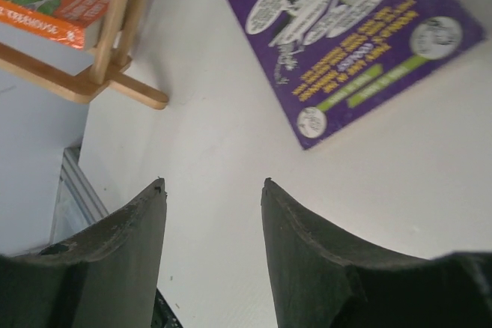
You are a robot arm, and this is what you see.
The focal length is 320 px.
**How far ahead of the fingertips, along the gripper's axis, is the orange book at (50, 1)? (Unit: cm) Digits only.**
22.4

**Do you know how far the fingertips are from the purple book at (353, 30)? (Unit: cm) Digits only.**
14.7

